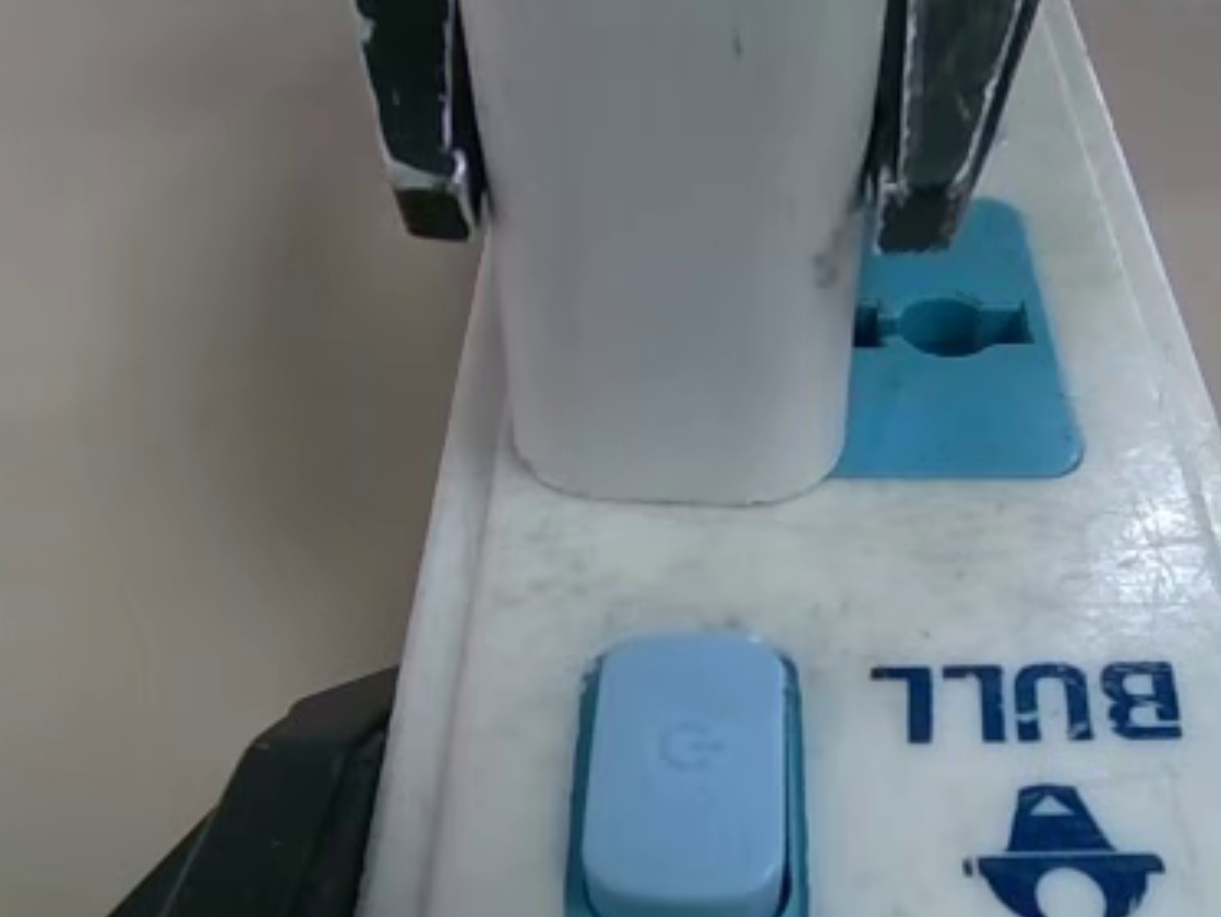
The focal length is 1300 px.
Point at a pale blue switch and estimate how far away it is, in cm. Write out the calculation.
Position in the image: (682, 807)
Opposite edges: (584, 787), (790, 787)
Size in the image = 790 − 584 = 206 px
True size ≈ 1.1 cm
Distance = focal length × true size / size in the image = 1300 × 1.1 / 206 = 6.9 cm
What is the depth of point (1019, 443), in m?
0.09
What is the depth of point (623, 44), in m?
0.07
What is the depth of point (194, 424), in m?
0.14
